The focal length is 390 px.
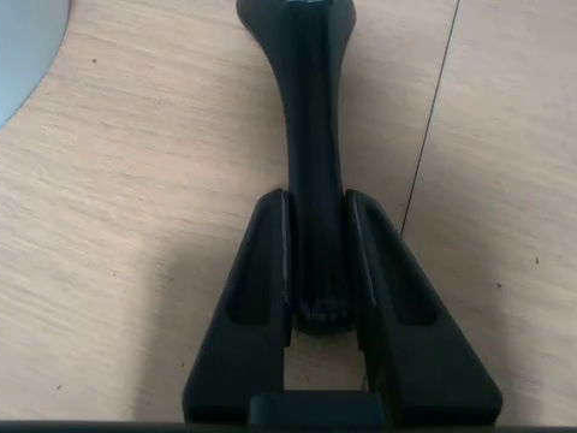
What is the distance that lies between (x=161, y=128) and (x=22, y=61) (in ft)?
0.223

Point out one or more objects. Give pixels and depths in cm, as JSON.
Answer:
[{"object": "black-handled utensil", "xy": [308, 98], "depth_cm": 13.5}]

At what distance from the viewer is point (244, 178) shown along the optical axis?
0.141 metres

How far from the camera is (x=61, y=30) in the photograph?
6.57 inches

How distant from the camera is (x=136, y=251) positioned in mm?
138

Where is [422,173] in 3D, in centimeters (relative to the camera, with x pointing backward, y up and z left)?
(-14.2, 1.5, -4.9)

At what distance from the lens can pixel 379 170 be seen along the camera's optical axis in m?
0.144

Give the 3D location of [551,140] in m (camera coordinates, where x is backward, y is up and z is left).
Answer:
(-0.143, 0.028, -0.096)

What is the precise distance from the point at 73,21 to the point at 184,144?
0.080 m

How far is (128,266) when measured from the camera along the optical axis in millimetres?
137

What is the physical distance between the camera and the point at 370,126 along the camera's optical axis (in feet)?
0.487

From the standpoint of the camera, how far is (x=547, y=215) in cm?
13.6

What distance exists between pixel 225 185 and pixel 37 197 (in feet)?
0.234

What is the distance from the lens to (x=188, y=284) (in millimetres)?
134

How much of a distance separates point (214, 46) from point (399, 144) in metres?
0.083
